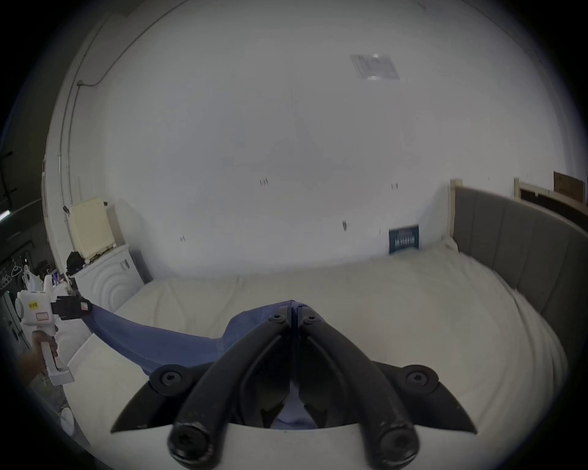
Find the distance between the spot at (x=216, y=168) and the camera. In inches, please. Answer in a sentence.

The estimated depth of the spot at (x=216, y=168) from the camera is 31.7 in.

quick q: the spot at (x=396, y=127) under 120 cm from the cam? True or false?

True.

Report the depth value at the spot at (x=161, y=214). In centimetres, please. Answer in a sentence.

The spot at (x=161, y=214) has a depth from the camera of 95.5 cm.

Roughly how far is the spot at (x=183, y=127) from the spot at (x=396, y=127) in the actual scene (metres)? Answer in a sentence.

The 3D distance between the spot at (x=183, y=127) and the spot at (x=396, y=127) comes to 1.128 m.

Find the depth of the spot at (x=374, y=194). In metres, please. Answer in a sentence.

The range from the camera to the spot at (x=374, y=194) is 0.743 m.

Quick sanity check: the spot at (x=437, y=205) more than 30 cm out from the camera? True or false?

True.

